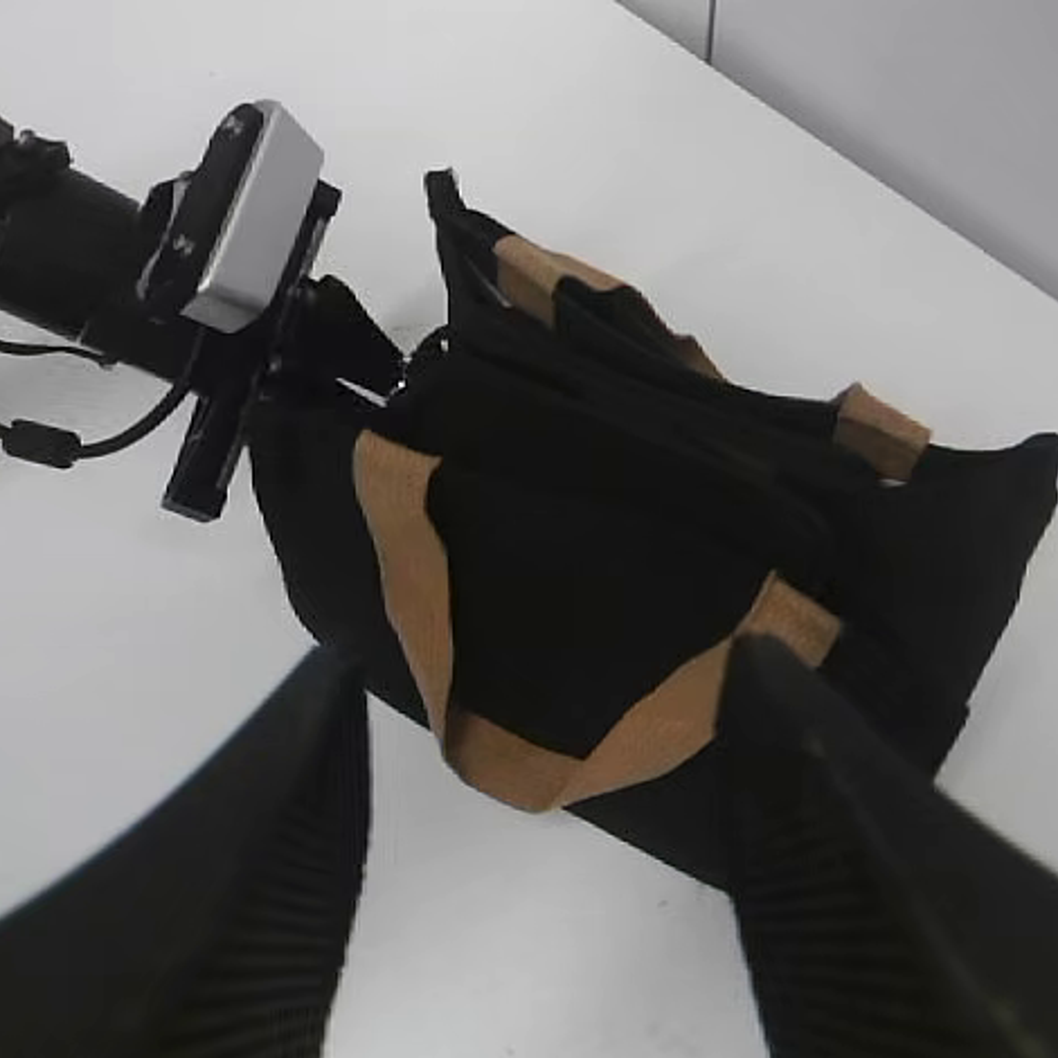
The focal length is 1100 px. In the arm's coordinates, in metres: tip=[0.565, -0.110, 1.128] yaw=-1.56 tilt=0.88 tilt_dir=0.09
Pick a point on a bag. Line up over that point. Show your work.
Bag: at (620, 518)
Going straight down, the gripper lands at: (619, 944)
Gap right in the picture: about 0.009 m
Gap up in the picture: about 0.107 m
Picture right, in the arm's axes = (cos(yaw), sin(yaw)) = (cos(-1.56), sin(-1.56)) = (0.011, -1.000)
Picture up, in the arm's axes = (-sin(yaw), cos(yaw)) = (1.000, 0.011)
Move = gap right * picture right + gap up * picture up = 0.009 * (0.011, -1.000) + 0.107 * (1.000, 0.011) = (0.107, -0.008) m
Target = tip + move = (0.565, -0.110) + (0.107, -0.008) = (0.672, -0.118) m
Distance to move = sqrt(0.107^2 + (-0.008)^2) = 0.107 m
Lined up before the move (within 0.02 m)? 0.107 >= 0.02, so no
